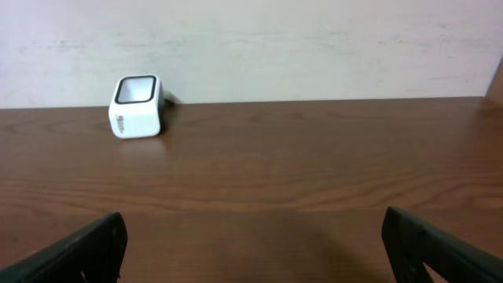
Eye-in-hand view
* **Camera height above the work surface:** 0.24 metres
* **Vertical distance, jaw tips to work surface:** 0.16 metres
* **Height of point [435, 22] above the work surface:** 0.16 metres
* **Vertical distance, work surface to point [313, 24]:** 0.16 metres
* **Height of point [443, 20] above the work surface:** 0.16 metres
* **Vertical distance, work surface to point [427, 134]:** 0.00 metres
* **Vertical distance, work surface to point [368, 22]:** 0.16 metres
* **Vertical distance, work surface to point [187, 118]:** 0.00 metres
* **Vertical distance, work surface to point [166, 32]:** 0.16 metres
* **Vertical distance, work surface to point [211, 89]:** 0.03 metres
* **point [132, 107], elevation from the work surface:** 0.06 metres
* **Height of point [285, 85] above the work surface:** 0.04 metres
